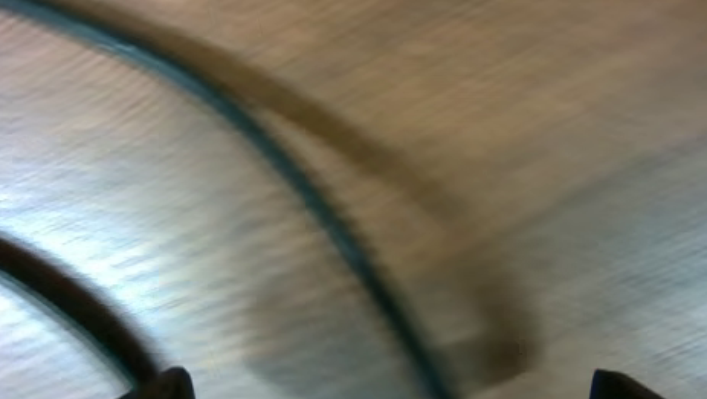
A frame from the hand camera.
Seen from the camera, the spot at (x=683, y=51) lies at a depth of 3.7 in.
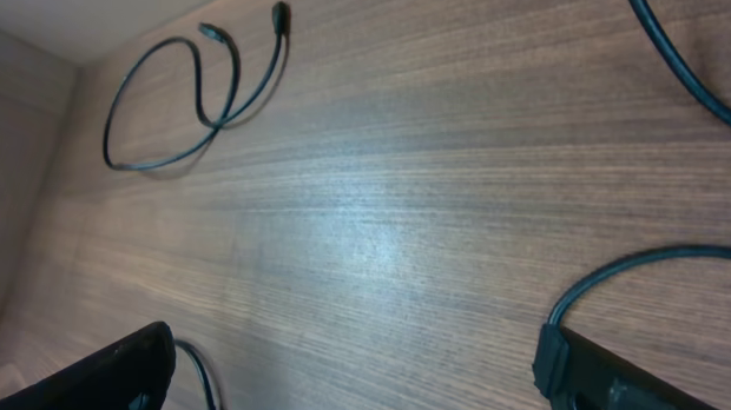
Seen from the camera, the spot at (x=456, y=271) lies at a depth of 9.2 in.
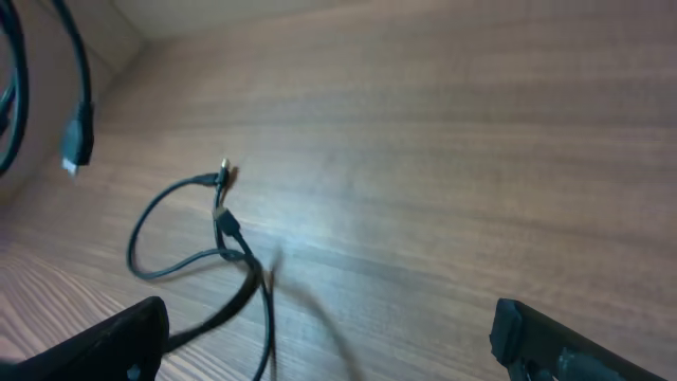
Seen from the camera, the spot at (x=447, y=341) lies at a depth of 9.2 in.
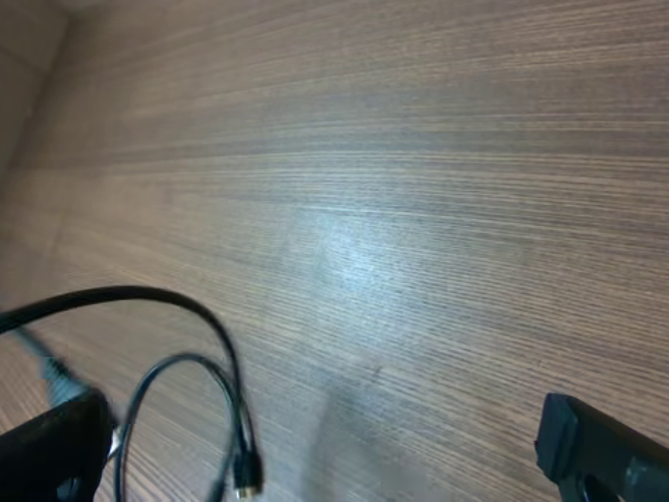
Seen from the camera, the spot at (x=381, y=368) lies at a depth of 10.6 in.
